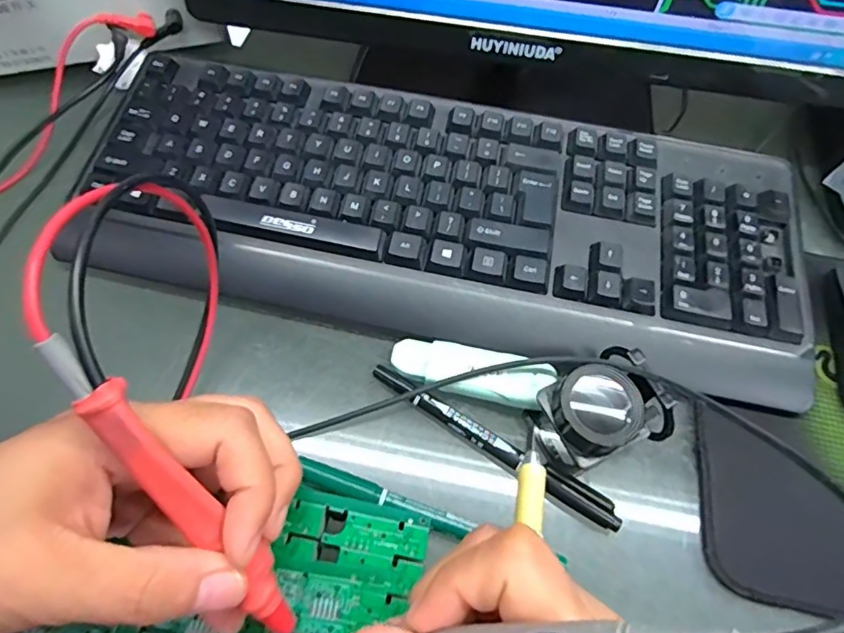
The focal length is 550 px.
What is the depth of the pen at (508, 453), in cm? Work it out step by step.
Edge pixels: (373, 370), (622, 524)
Actual size across the line of sight ≈ 15.1 cm
Size in pixels = √((622 - 373)² + (524 - 370)²) = 293 px
Depth = focal length × actual size / size in pixels = 550 × 15.1 / 293 = 28.3 cm
